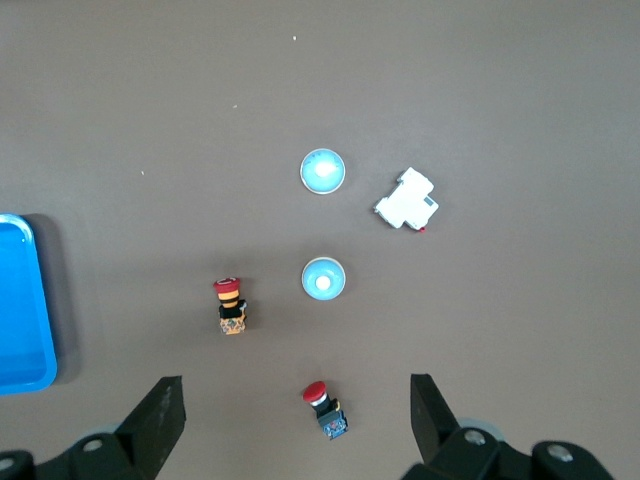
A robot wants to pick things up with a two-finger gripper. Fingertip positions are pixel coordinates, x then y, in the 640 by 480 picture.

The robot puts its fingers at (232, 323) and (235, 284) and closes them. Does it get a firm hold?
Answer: No

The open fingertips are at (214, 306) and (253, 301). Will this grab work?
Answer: Yes

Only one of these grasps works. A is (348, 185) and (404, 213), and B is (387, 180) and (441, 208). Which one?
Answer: B

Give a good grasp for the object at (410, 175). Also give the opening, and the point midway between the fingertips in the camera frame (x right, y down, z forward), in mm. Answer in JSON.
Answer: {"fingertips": [[383, 185], [433, 221]], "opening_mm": 88, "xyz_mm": [123, -55, 555]}

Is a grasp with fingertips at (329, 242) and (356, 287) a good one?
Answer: No

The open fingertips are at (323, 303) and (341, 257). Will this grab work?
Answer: Yes

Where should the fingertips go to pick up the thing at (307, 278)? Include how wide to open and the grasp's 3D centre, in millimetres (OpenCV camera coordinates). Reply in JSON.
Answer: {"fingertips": [[296, 275], [350, 279]], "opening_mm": 79, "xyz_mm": [2, 52, 565]}

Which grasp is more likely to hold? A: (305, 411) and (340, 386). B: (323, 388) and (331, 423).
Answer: A

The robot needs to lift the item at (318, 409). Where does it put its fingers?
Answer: [[311, 414], [343, 395]]

